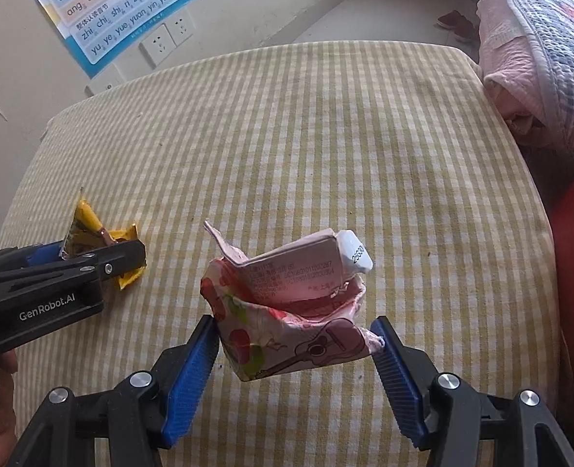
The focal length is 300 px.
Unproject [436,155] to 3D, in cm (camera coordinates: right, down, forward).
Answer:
(9.9, -5.3, 17.6)

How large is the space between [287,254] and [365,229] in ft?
0.27

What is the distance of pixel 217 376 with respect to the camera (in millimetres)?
144

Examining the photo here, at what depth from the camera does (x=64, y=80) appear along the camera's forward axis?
0.45 metres

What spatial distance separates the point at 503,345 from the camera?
118mm

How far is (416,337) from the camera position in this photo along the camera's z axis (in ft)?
0.44

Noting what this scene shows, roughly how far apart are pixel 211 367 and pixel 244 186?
124 millimetres

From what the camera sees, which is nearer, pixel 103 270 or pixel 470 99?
pixel 103 270

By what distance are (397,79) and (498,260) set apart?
0.17 metres

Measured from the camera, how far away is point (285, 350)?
0.09 m

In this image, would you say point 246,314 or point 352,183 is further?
point 352,183

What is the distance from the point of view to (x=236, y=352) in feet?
0.32

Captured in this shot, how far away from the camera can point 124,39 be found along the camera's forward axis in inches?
20.71

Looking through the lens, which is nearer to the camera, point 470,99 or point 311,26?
point 470,99

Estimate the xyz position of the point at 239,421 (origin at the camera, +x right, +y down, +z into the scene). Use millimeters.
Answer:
(-25, 96, 131)

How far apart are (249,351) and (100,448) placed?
0.15m

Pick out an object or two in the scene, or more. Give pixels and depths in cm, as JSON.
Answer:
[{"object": "squashed pink drink carton", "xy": [293, 305], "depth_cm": 10.1}]

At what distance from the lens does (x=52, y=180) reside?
0.26m
